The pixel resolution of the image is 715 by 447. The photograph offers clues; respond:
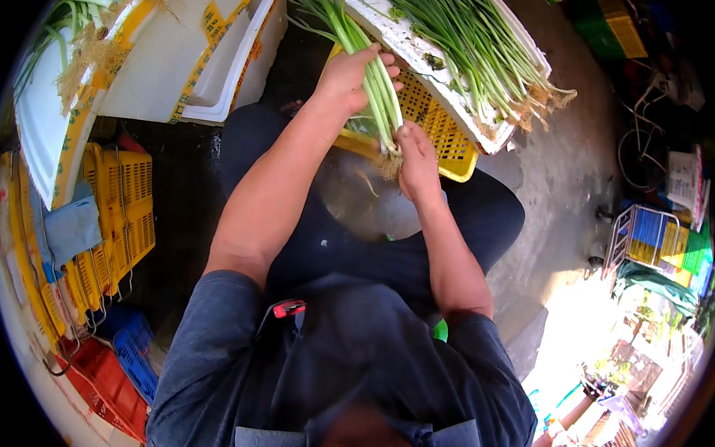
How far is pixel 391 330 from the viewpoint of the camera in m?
0.271

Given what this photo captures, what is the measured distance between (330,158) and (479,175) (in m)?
0.501

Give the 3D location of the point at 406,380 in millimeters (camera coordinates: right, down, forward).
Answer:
(45, 148, 190)

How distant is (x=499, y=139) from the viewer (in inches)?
19.41

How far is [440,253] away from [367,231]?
1.825ft

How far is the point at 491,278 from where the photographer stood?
1.121 m

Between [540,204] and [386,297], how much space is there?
1.267m

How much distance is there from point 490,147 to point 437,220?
0.287 meters

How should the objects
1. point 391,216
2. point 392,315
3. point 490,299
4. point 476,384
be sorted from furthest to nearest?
point 391,216 > point 490,299 > point 392,315 > point 476,384

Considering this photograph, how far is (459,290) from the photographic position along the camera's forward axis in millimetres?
369

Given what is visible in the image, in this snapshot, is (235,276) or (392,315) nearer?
(235,276)

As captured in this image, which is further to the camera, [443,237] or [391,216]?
[391,216]

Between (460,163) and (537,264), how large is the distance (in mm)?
1151

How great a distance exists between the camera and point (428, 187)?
354 mm

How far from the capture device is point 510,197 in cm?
50.0

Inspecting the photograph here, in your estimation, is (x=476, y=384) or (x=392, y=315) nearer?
(x=476, y=384)

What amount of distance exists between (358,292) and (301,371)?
18.8 centimetres

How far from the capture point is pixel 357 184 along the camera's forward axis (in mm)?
867

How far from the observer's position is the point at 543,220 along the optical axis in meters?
1.126

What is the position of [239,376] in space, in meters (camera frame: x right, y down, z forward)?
(-0.101, 0.133, 0.160)

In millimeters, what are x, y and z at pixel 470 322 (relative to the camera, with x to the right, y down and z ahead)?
(176, 157, 327)

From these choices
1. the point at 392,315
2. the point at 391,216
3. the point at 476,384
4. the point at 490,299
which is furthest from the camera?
the point at 391,216

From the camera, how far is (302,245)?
0.388m
